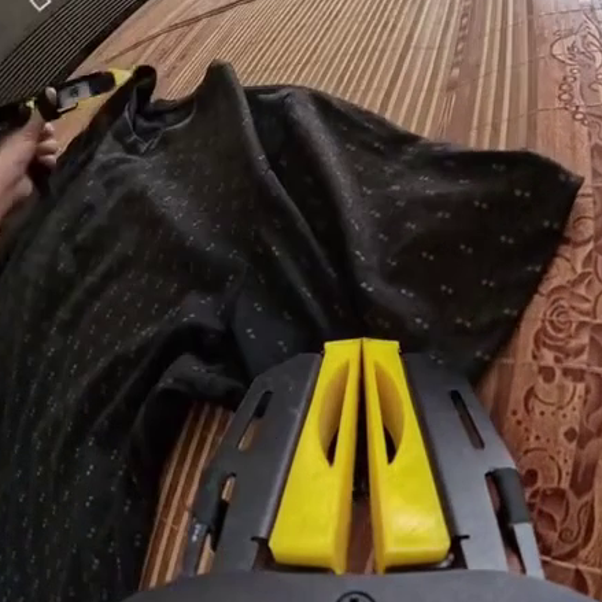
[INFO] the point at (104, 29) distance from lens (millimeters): 1414
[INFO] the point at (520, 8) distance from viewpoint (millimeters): 260
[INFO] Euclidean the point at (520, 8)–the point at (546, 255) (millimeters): 283
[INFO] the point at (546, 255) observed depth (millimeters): 163
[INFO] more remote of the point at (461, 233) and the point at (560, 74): point at (560, 74)
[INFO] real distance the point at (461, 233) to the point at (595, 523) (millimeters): 146
